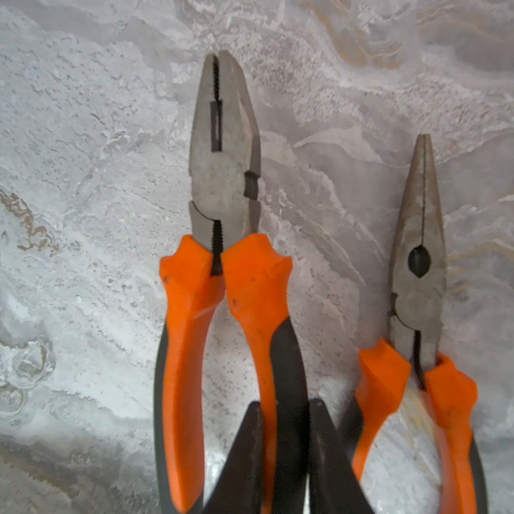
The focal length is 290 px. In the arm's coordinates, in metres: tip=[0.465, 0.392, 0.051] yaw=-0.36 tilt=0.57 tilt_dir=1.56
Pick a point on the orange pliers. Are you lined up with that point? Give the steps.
Orange pliers: at (225, 259)
Spot straight below the gripper: (291, 418)
Gap right in the image ≈ -0.017 m
Gap up in the image ≈ 0.048 m
Image right, in the arm's axes = (cos(yaw), sin(yaw)) = (cos(-0.36), sin(-0.36)) = (0.936, -0.352)
Image up, in the arm's axes = (-sin(yaw), cos(yaw)) = (0.352, 0.936)
Move = gap right · image right + gap up · image up = -0.017 · (0.936, -0.352) + 0.048 · (0.352, 0.936) = (0.001, 0.051) m
Target = tip + move = (0.465, 0.392) + (0.001, 0.051) = (0.466, 0.443) m
Distance to move = √(0.001² + 0.051²) = 0.051 m
Lined up (within 0.02 m)? 0.051 ≥ 0.02, so no
